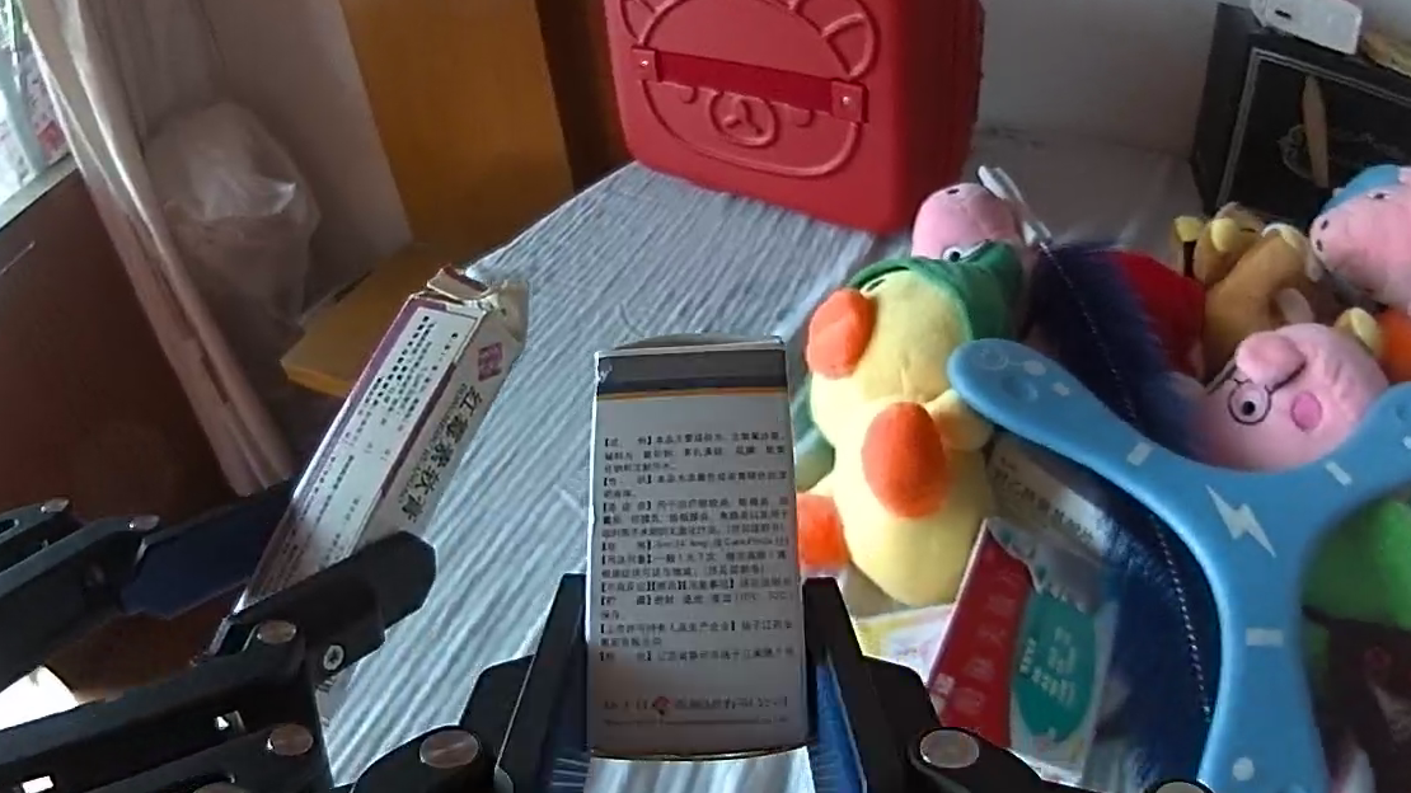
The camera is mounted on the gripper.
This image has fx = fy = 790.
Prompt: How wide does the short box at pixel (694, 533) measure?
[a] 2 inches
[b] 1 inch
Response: [b] 1 inch

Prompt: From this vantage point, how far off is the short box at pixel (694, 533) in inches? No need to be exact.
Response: 4 inches

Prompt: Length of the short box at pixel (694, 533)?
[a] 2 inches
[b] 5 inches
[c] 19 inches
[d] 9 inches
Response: [a] 2 inches

